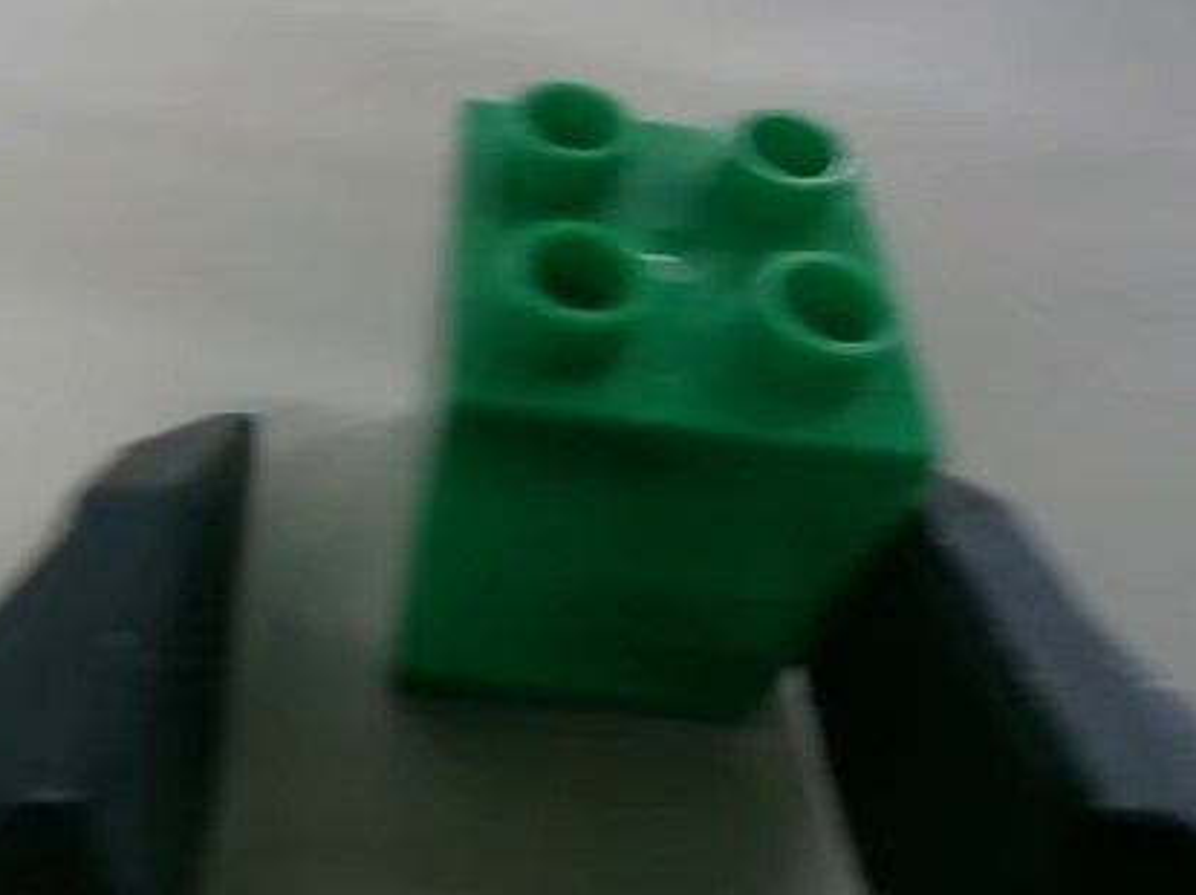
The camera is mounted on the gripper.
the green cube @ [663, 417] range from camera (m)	0.071
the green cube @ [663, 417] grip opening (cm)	3.1
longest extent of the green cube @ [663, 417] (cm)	4.6
